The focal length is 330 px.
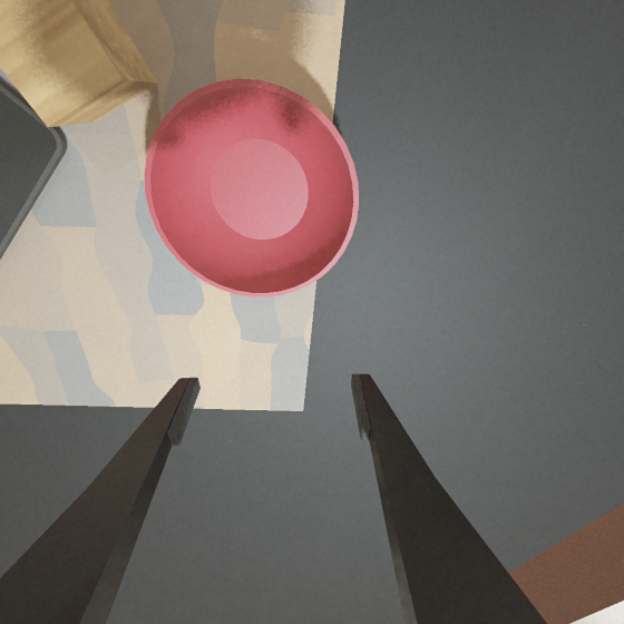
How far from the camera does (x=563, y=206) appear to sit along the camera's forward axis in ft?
0.737

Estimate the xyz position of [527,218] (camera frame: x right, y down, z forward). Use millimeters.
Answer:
(150, -65, 228)

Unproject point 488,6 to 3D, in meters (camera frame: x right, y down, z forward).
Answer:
(0.090, -0.155, 0.167)

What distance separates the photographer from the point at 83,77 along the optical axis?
0.140 m

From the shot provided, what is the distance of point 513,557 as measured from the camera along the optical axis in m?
0.542

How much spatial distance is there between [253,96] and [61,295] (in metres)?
0.201

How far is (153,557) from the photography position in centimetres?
49.0

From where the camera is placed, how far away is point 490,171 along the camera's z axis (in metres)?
0.210

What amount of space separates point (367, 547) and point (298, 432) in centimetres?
29.5

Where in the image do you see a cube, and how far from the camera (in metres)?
(70, 58), 0.137 metres

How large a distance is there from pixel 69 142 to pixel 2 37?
0.062 meters

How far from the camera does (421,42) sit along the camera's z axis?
174 mm

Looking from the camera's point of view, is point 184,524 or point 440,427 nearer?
point 440,427

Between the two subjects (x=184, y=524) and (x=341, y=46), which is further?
(x=184, y=524)

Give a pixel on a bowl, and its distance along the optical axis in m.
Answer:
[251,187], 0.204 m

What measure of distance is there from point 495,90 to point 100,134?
22.7cm

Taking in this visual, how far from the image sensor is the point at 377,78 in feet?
0.595

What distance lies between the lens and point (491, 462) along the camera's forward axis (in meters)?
0.389

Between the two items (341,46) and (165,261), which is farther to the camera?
(165,261)
